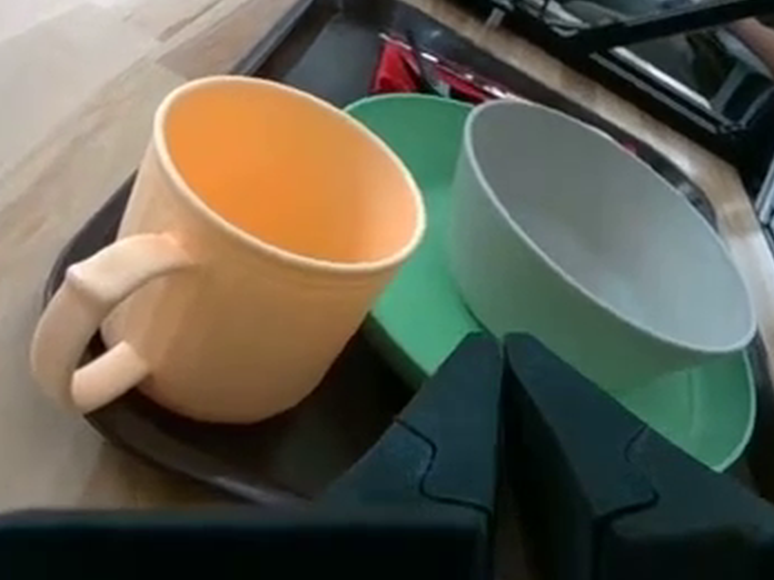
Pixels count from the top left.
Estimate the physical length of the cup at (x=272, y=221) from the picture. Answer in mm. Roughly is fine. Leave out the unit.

116

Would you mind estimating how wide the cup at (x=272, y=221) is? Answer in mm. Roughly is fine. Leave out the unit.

76

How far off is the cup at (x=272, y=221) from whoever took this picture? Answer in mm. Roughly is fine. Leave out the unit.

282

